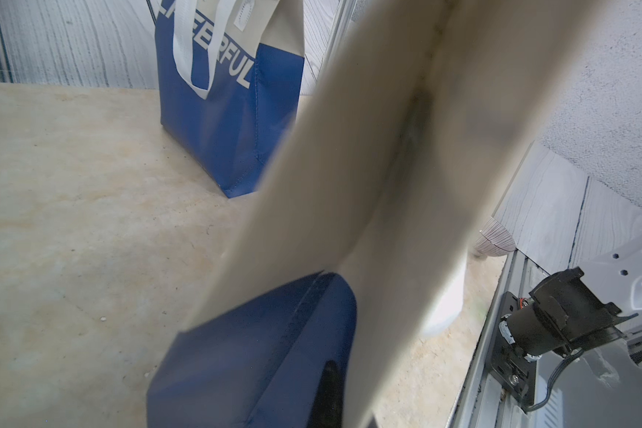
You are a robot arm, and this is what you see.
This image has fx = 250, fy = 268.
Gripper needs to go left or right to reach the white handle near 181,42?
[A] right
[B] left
[B] left
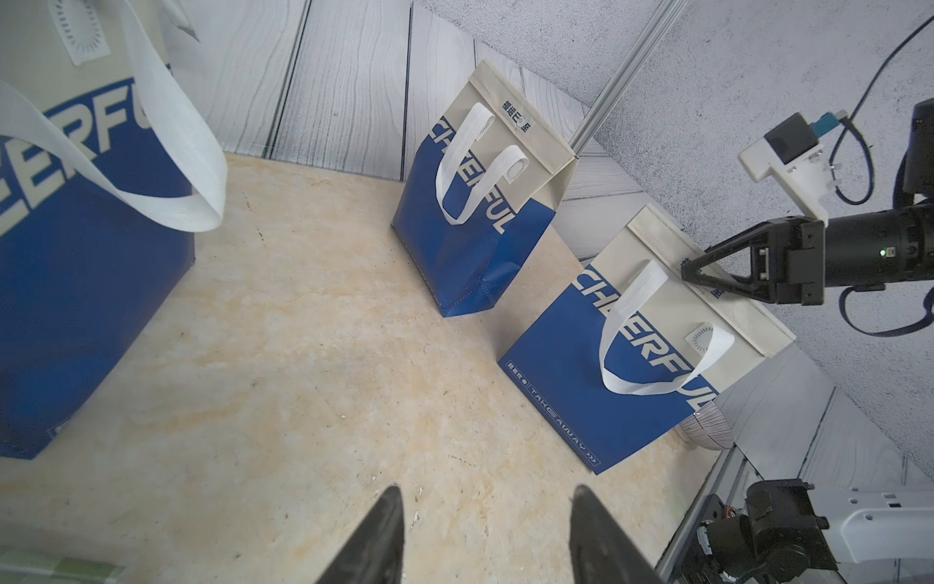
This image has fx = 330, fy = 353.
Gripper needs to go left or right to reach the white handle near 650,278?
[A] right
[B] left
[A] right
